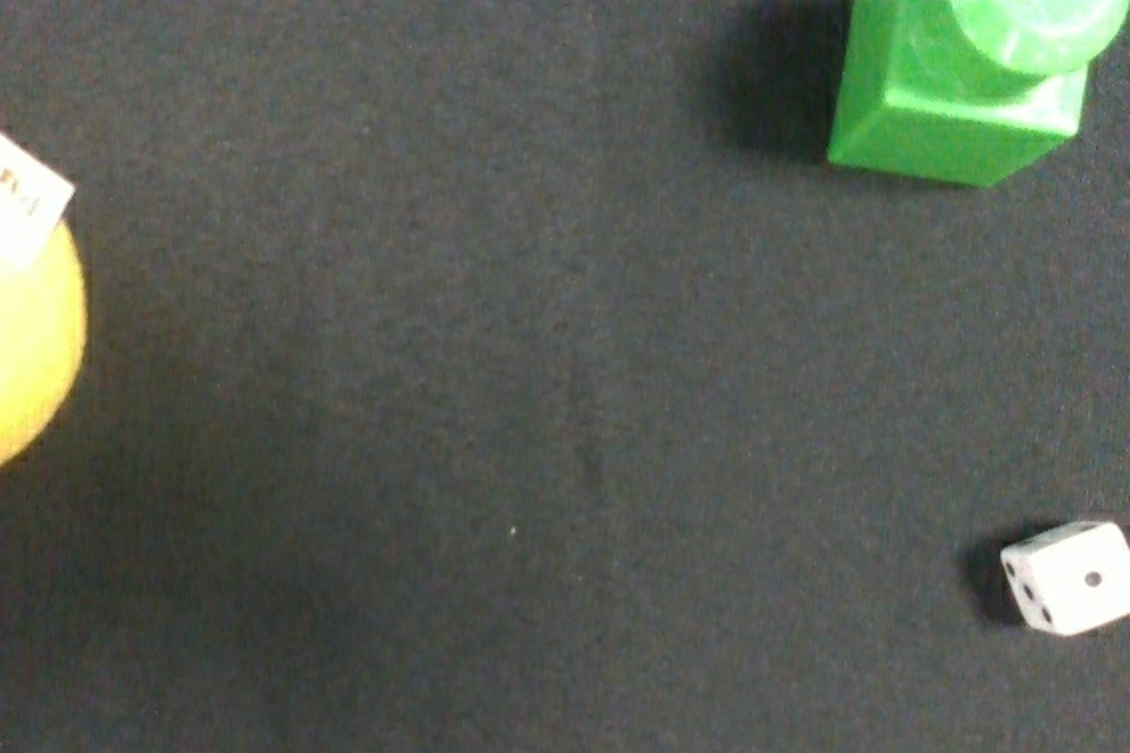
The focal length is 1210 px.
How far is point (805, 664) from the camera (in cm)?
23.1
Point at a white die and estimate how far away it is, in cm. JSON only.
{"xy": [1071, 572], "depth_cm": 21.4}
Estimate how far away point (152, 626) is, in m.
0.234
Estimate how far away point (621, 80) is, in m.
0.231
